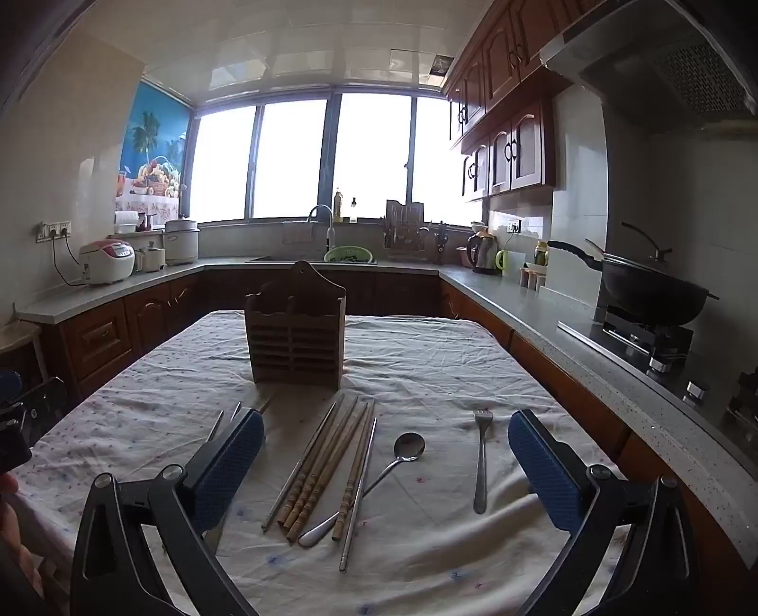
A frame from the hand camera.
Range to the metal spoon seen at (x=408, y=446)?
Measured from the camera, the metal spoon seen at (x=408, y=446) is 0.302 m away.
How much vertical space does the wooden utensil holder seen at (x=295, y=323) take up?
The wooden utensil holder seen at (x=295, y=323) stands 0.156 m high.
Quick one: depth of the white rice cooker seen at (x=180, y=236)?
The camera's distance to the white rice cooker seen at (x=180, y=236) comes out to 1.476 m.
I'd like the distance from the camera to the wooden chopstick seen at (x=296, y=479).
Looking through the camera, the wooden chopstick seen at (x=296, y=479) is about 0.249 m away.
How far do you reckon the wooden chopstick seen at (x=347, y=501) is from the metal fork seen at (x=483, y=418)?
The wooden chopstick seen at (x=347, y=501) and the metal fork seen at (x=483, y=418) are 0.209 m apart.
